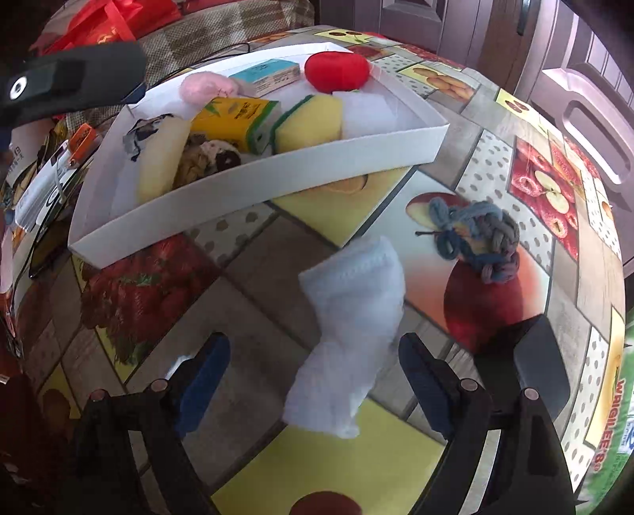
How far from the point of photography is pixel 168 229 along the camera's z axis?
143 mm

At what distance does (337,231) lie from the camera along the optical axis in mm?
152

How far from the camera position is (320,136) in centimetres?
14.1

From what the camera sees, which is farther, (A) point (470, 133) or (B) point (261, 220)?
(A) point (470, 133)

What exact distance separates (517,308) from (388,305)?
0.116 metres

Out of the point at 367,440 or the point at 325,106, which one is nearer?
the point at 367,440

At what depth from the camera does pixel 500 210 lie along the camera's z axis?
0.374 feet

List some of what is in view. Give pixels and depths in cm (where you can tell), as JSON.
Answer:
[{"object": "dark power bank", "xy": [538, 369]}, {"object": "white sock", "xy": [352, 317], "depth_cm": 10.4}, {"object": "blue-grey braided yarn knot", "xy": [482, 239], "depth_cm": 14.5}]

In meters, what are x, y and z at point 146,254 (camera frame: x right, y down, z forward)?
(-0.123, -0.010, 0.149)

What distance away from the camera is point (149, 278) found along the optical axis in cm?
14.0

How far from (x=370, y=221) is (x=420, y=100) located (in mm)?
128

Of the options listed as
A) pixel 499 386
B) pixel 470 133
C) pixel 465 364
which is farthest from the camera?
pixel 470 133

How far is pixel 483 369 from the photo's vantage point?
110 millimetres

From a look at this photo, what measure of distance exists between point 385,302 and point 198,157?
16.3cm

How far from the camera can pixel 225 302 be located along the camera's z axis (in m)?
0.133

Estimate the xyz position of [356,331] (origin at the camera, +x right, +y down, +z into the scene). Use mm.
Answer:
(18, 28, 104)

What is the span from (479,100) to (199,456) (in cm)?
52.0

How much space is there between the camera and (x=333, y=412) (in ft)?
0.329
